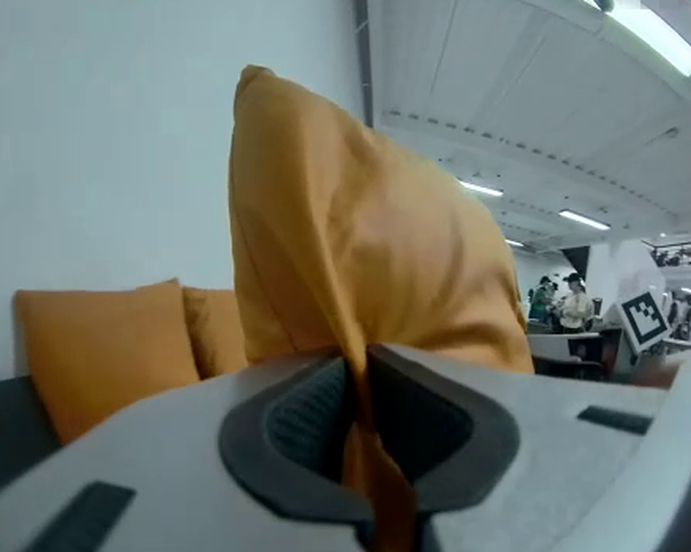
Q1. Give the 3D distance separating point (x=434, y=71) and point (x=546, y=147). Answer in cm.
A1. 180.0 centimeters.

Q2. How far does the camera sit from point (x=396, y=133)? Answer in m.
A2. 2.898 meters.

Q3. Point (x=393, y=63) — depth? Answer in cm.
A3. 163.7 centimeters.

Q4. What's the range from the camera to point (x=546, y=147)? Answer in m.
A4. 2.072 meters.

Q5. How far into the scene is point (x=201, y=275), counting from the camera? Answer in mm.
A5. 758 millimeters.

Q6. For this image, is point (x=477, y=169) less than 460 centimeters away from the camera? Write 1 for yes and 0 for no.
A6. 1

